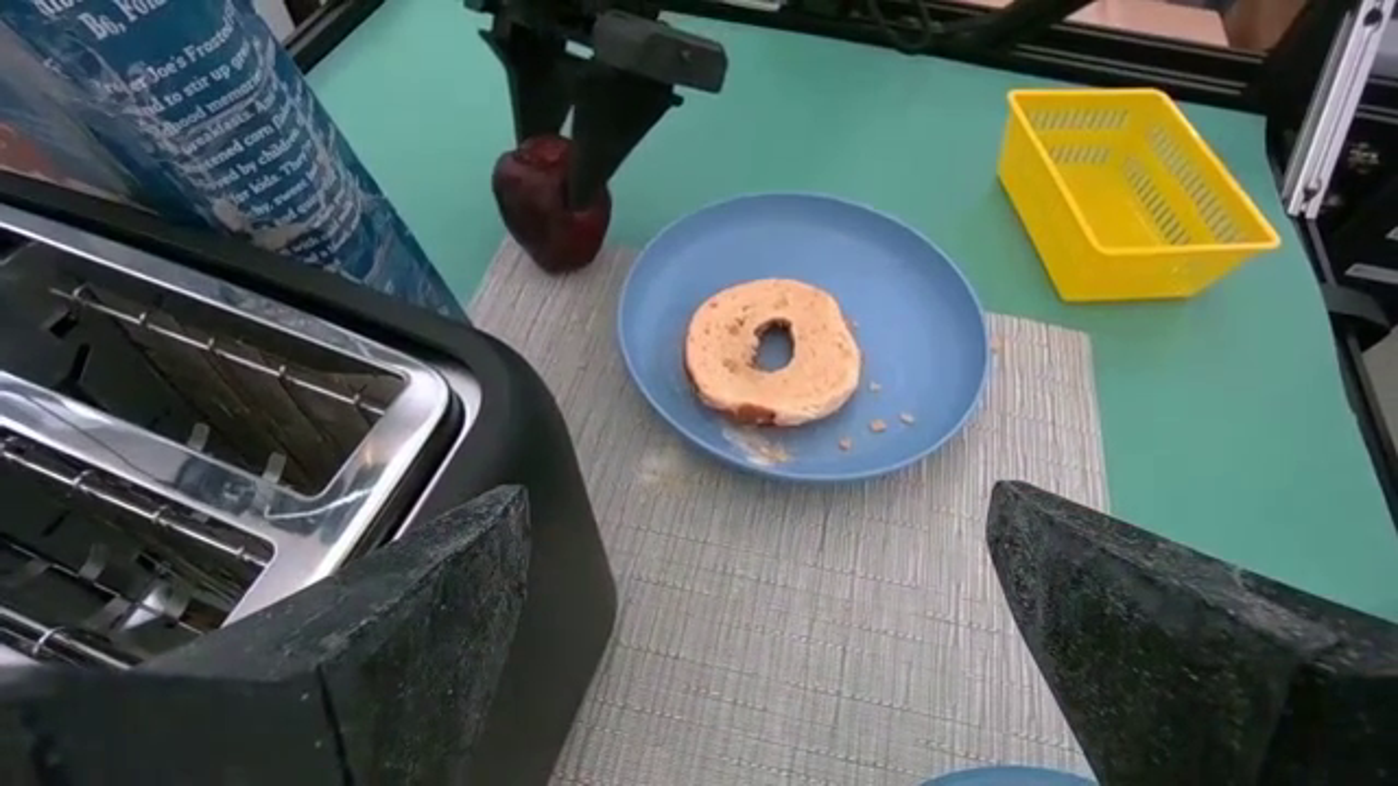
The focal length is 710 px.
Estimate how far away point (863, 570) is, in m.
0.330
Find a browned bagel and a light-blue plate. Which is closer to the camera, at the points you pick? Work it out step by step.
Browned bagel: at (789, 396), depth ≈ 35.2 cm
Light-blue plate: at (813, 239), depth ≈ 43.0 cm
Depths: 35.2 < 43.0
Answer: browned bagel
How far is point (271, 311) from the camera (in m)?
0.175
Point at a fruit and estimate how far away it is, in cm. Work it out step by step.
Location: (555, 230)
Edge pixels: (514, 152), (593, 259)
Span in pixels = √((593 - 514)² + (259 - 152)²) = 133 px
Real span ≈ 7.1 cm
Distance from the camera = focal length · real span / span in pixels = 710 · 7.1 / 133 = 37.9 cm
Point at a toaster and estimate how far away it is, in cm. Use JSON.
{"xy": [254, 415], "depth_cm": 21.6}
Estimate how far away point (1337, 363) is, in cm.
41.4
